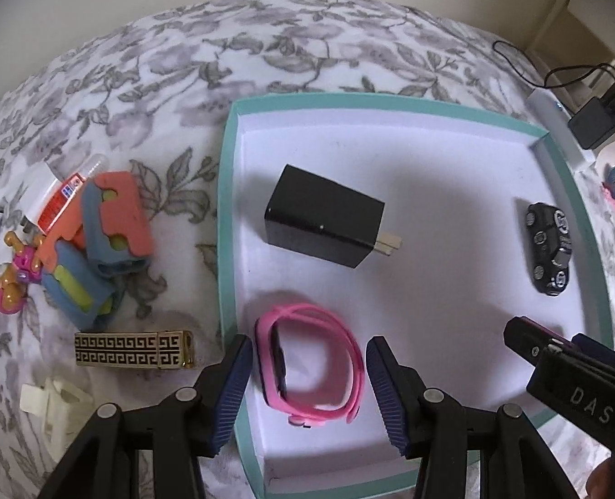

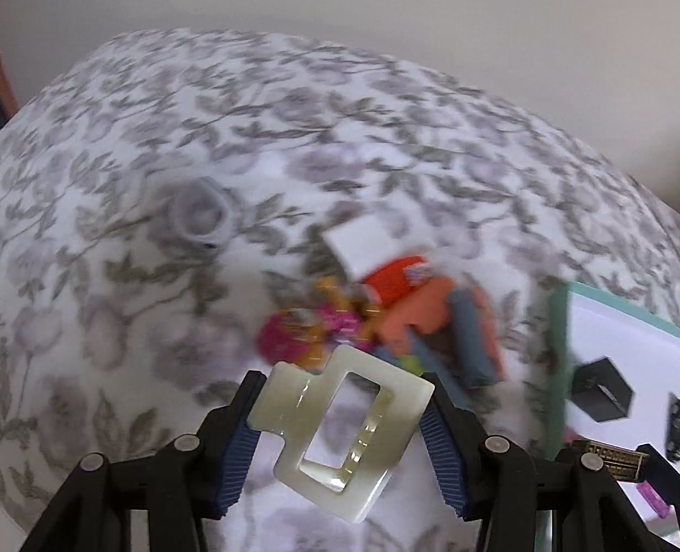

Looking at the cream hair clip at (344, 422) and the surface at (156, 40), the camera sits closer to the cream hair clip at (344, 422).
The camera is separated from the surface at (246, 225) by 25 cm.
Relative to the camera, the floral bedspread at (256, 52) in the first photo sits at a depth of 22 cm.
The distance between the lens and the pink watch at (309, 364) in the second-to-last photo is 13 cm.
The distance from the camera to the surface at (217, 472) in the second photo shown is 7 cm.
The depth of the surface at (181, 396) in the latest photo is 19 cm.
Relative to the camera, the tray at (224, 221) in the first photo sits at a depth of 13 cm.
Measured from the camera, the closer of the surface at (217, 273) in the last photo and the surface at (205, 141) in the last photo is the surface at (217, 273) in the last photo.
